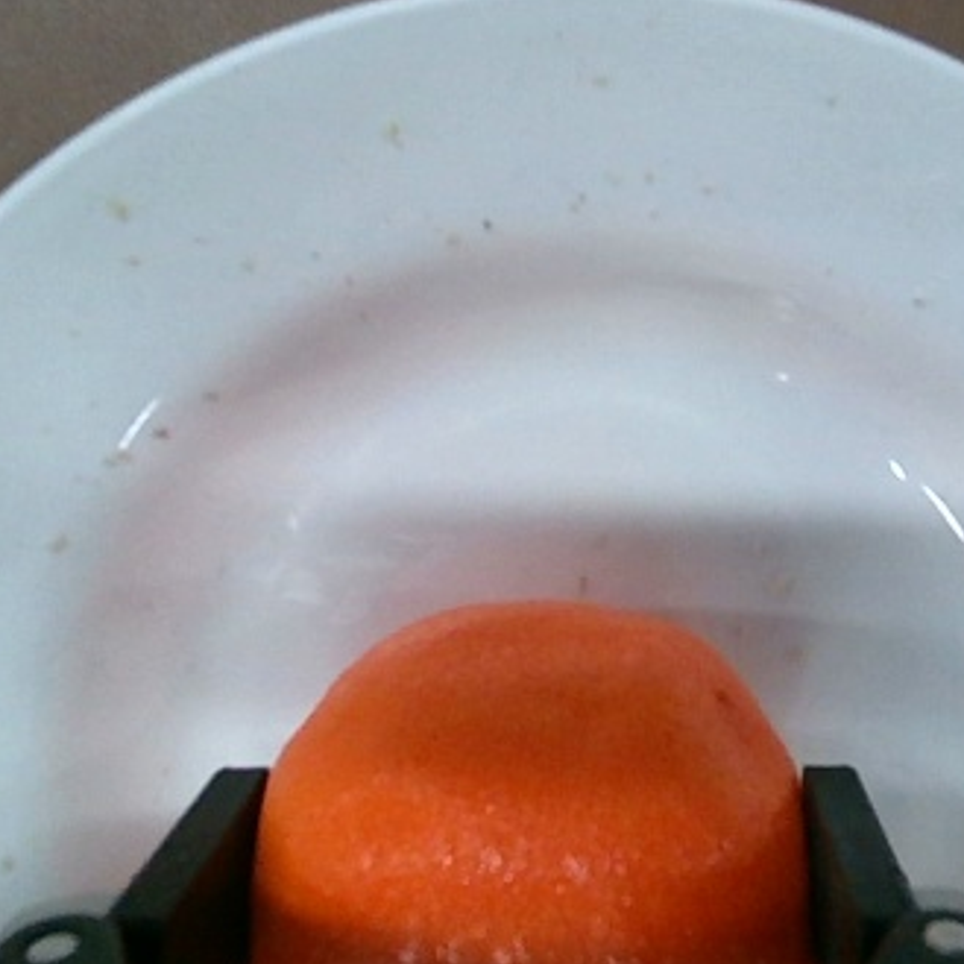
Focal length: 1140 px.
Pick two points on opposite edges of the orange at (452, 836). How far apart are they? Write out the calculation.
Physical size ≈ 6.2 cm
Edge pixels: (262, 836), (804, 836)
Size in pixels = 804 − 262 = 542 px
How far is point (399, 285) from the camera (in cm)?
16.1
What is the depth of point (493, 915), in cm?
11.6
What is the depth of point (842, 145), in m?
0.151
